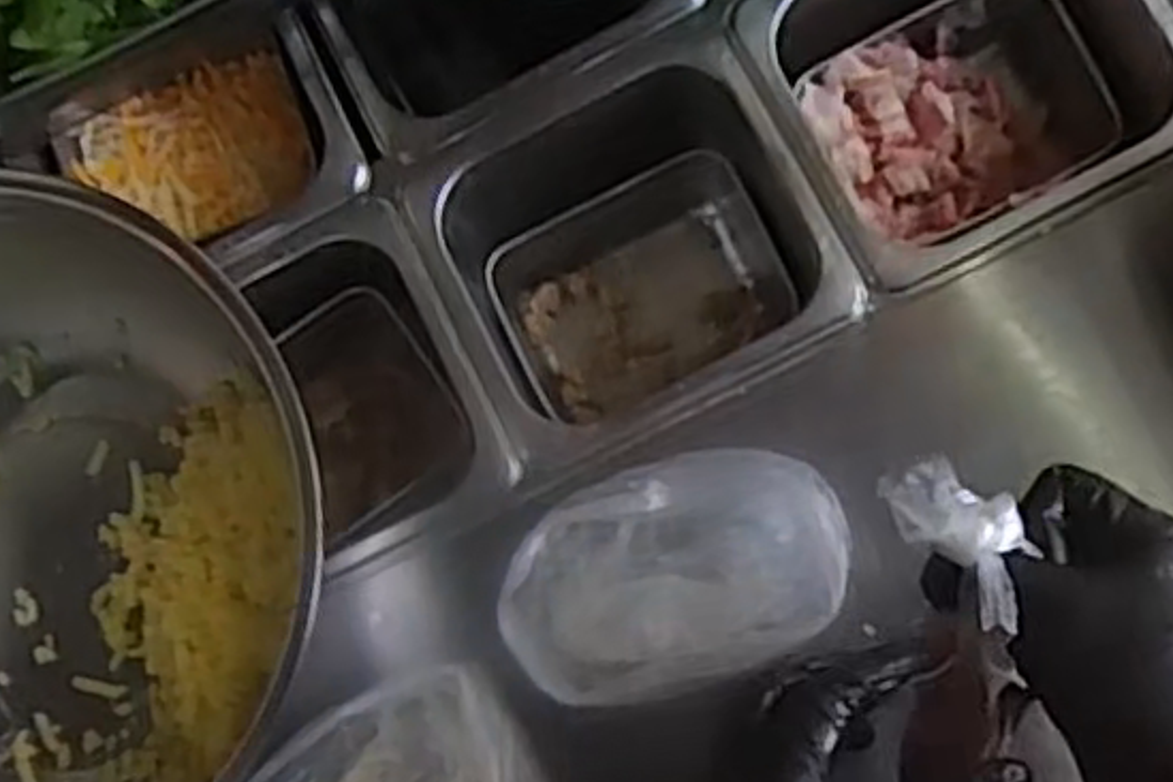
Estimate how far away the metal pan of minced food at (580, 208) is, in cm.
67.7
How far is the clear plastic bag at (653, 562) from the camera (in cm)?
58.0
